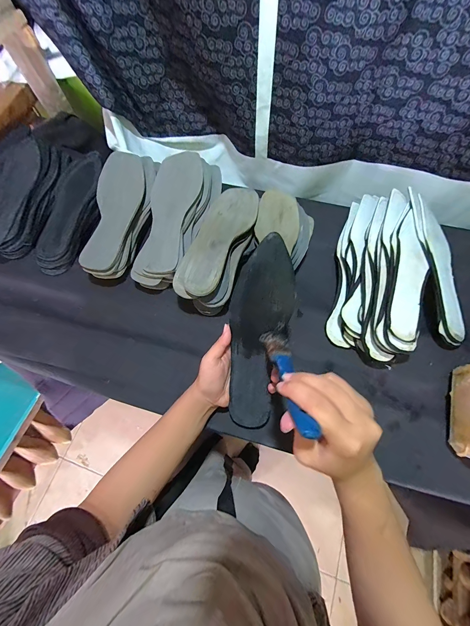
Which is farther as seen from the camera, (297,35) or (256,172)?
(256,172)

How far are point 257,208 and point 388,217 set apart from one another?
0.732ft

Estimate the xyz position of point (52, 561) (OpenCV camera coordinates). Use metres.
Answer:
(-0.166, 0.227, 0.241)

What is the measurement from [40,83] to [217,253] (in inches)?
27.56

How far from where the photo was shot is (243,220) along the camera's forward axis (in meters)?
0.461

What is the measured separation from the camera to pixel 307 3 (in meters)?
0.413

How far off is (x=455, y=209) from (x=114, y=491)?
36.11 inches

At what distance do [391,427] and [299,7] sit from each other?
0.664 meters

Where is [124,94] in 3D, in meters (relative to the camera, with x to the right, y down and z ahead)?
(-0.247, -0.488, 0.592)

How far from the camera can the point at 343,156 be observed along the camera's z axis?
0.629 meters

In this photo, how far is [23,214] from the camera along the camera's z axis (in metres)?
0.499

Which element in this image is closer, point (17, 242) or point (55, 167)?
point (17, 242)

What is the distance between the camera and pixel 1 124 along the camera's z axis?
2.253 feet

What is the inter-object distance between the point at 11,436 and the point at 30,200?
567mm

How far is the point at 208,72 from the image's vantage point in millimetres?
529

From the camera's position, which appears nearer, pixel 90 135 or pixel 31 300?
pixel 31 300

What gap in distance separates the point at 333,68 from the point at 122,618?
75.0cm

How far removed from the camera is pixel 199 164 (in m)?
0.486

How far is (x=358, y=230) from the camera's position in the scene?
469 mm

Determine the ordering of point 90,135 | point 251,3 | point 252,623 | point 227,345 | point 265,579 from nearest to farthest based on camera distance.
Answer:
point 252,623, point 265,579, point 227,345, point 251,3, point 90,135

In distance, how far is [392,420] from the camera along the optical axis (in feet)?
1.276

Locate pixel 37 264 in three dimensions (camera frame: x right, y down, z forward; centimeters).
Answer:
(-37.5, -9.2, 50.4)

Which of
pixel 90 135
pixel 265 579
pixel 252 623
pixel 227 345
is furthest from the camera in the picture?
pixel 90 135
